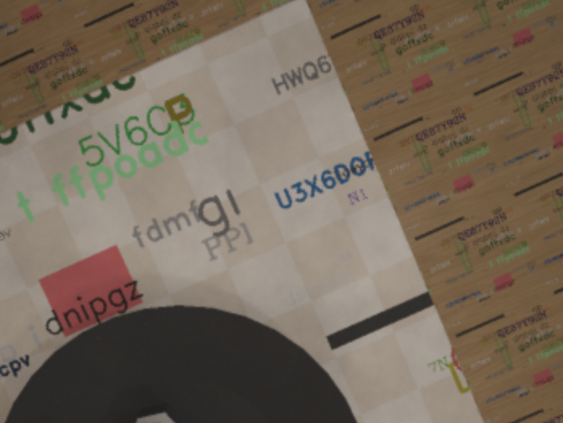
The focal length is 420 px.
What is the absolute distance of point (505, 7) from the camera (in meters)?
1.184

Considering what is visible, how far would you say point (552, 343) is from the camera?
1.140 metres

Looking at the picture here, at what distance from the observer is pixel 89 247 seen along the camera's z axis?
0.271 m

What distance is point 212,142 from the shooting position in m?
0.292

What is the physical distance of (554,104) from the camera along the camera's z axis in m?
1.187

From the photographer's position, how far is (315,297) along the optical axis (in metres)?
0.295

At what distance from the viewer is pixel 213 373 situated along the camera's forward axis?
0.272 m

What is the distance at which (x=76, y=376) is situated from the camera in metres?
0.248

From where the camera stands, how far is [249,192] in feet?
0.962
